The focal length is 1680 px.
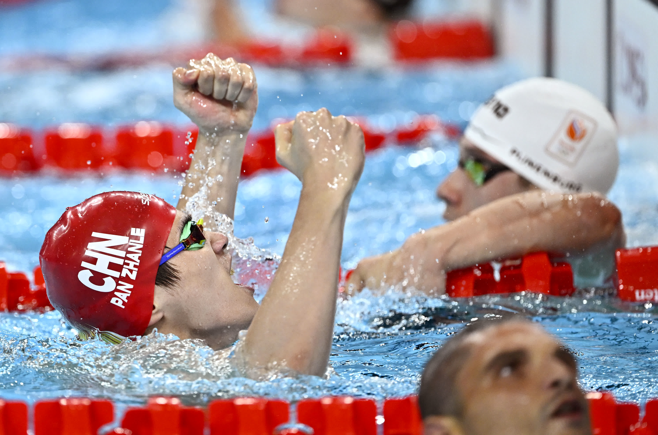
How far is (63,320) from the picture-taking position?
16.1 feet

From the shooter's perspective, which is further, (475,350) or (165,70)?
(165,70)

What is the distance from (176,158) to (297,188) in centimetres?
107

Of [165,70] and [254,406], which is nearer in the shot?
[254,406]

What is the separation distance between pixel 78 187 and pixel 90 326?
5.88 m

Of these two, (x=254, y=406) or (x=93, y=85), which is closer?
(x=254, y=406)

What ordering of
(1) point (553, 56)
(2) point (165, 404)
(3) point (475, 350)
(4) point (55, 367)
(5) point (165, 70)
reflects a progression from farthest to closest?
(5) point (165, 70) → (1) point (553, 56) → (4) point (55, 367) → (2) point (165, 404) → (3) point (475, 350)

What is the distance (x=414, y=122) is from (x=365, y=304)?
6.27 m

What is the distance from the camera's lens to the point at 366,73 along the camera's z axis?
48.6ft

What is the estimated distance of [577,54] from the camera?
34.4ft

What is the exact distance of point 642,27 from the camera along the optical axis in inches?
298

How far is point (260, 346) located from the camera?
3.15 meters

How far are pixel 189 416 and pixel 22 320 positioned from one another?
1.96 metres

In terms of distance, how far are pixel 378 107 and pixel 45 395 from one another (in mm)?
8935

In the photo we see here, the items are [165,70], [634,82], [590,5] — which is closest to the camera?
[634,82]

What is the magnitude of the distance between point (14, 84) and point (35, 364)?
10.2m

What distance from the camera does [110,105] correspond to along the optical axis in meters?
12.7

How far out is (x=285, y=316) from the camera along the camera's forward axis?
3.11 metres

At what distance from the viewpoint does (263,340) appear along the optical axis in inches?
124

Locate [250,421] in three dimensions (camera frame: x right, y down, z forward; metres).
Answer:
(-0.15, 0.39, 3.22)

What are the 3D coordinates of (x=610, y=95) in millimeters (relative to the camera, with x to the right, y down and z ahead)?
(1541, -666, 9219)

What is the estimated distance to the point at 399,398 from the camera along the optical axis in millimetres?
3342

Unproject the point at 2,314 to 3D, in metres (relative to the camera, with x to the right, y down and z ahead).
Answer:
(-1.02, 0.30, 5.27)
